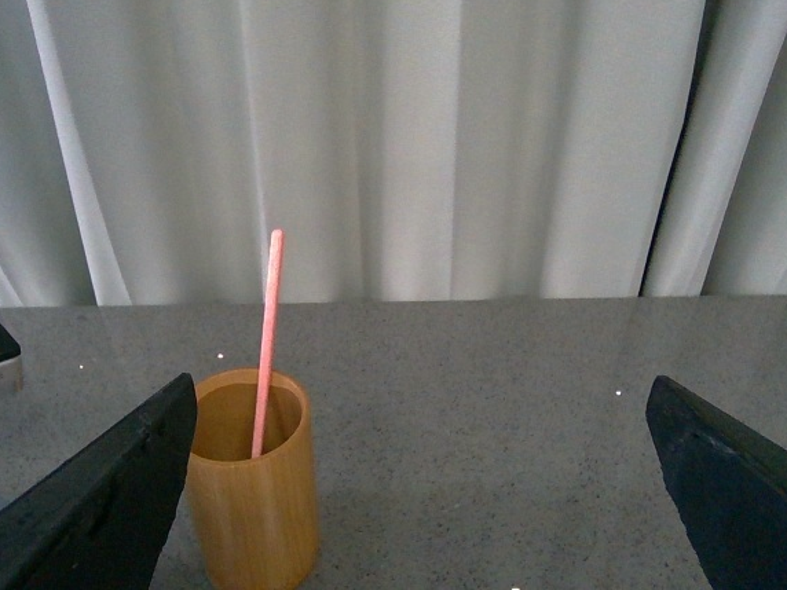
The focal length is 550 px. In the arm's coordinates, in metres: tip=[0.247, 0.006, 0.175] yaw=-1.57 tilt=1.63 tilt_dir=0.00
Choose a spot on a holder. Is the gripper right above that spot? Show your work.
Holder: pixel (252, 486)
Spot straight below the gripper: below the image
Offset right in the image ≈ -0.074 m
Offset up in the image ≈ 0.128 m
Image right, in the arm's axes = (cos(yaw), sin(yaw)) = (cos(-1.57), sin(-1.57)) = (0.001, -1.000)
Image up, in the arm's axes = (-sin(yaw), cos(yaw)) = (1.000, 0.001)
Move = offset right × image right + offset up × image up = -0.074 × (0.001, -1.000) + 0.128 × (1.000, 0.001) = (0.128, 0.074) m
Target = tip + move = (0.247, 0.006) + (0.128, 0.074) = (0.375, 0.080) m
Distance to move = √(0.128² + 0.074²) = 0.148 m
Lined up (within 0.02 m)? 0.148 ≥ 0.02, so no
